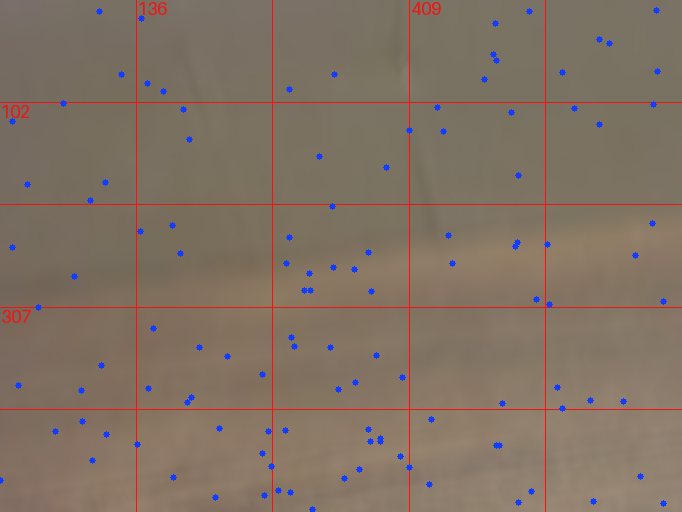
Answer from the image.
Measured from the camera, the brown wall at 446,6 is 56.8 cm away.
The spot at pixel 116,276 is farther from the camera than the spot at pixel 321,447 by 28.8 cm.
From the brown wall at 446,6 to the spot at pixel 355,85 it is 8.7 cm.
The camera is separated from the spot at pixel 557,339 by 48.0 cm.
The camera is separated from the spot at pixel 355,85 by 60.9 cm.
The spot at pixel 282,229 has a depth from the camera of 67.6 cm.
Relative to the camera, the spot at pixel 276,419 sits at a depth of 48.2 cm.
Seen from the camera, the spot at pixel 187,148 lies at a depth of 66.4 cm.
